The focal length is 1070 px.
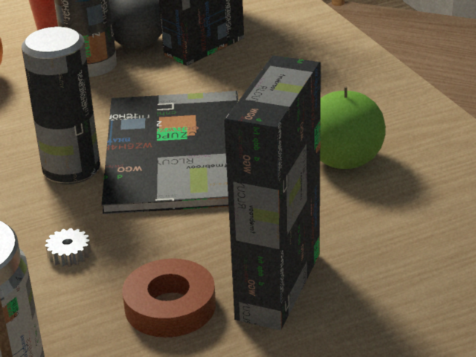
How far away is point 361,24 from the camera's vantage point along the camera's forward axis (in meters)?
2.228

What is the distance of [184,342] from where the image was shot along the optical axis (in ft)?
2.589

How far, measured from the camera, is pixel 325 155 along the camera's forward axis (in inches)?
37.17

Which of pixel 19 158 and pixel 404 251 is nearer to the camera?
pixel 404 251

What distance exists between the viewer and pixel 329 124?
3.057 ft

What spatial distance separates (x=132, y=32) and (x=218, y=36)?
93 millimetres

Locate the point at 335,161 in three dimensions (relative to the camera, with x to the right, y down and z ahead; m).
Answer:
(0.085, -0.015, 0.945)

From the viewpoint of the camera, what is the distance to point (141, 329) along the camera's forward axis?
79.8 centimetres

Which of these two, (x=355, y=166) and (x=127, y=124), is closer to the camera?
(x=355, y=166)

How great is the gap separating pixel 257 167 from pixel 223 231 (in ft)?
0.619

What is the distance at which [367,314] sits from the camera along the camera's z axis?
80.7cm

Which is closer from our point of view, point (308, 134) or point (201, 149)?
point (308, 134)

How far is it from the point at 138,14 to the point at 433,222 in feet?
1.368

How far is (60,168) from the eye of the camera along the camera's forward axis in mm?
953

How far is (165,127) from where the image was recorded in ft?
3.357

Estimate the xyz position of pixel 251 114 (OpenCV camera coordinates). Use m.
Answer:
(0.009, -0.042, 0.711)

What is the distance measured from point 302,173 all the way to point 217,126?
0.849 feet

